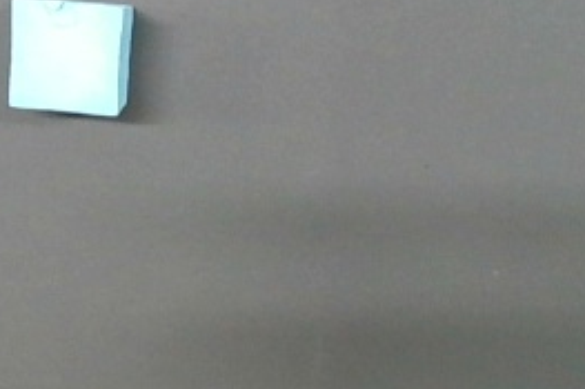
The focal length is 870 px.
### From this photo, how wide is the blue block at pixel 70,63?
About 2.5 inches.

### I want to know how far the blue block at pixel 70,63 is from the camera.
About 18.8 inches.

